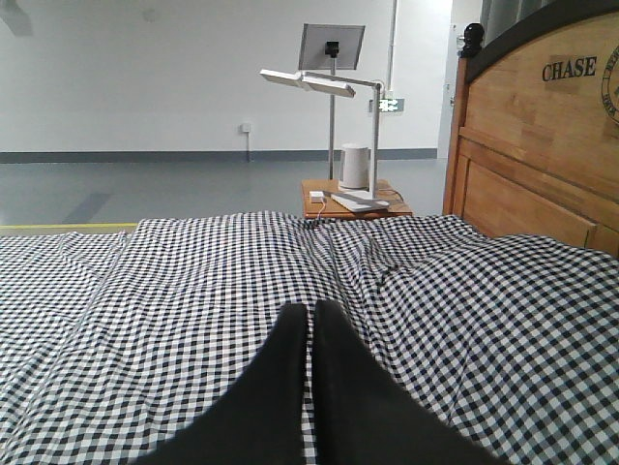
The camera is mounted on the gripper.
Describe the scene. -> A large black-and-white checked cover is spread out in front of the camera, with a wooden headboard on the right. Behind it is a small brown table with a white lamp and a white cylindrical object, and a flat panel stands on a pole nearby. The background has a plain white wall and a grey floor.
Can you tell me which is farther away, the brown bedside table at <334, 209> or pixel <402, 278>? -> the brown bedside table at <334, 209>
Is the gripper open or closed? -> Closed, or nearly so
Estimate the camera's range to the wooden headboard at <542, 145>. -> 109.5 cm
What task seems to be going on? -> It isn't certain, but the robot may be making the bed or straightening its cover.
